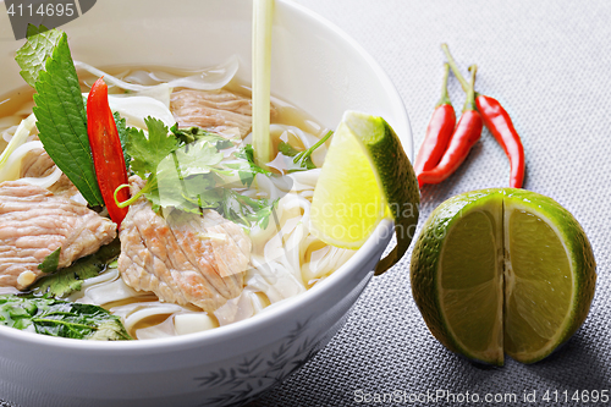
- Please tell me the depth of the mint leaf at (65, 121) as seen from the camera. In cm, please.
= 27.6
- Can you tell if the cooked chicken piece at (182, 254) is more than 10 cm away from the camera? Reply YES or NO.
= YES
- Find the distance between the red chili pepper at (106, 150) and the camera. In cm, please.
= 27.2
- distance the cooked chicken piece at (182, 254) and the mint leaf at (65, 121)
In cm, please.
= 5.3
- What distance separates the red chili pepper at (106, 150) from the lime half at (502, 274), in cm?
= 12.2
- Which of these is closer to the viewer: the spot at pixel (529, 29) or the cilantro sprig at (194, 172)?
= cilantro sprig at (194, 172)
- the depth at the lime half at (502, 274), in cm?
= 27.8
